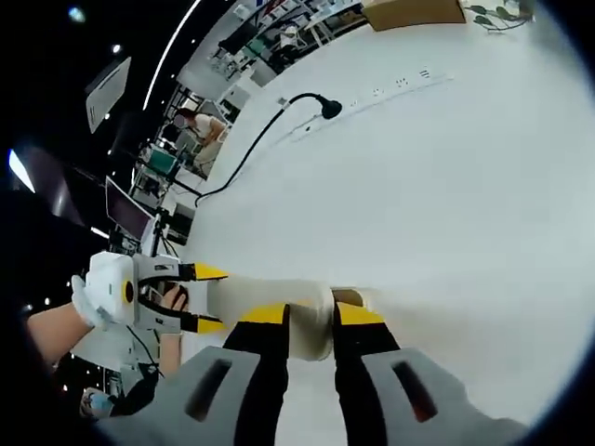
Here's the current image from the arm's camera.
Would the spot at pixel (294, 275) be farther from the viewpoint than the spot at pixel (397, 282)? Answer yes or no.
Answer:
Yes.
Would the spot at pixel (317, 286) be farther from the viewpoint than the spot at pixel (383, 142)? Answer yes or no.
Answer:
No.
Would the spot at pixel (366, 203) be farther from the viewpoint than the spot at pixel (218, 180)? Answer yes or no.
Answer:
No.
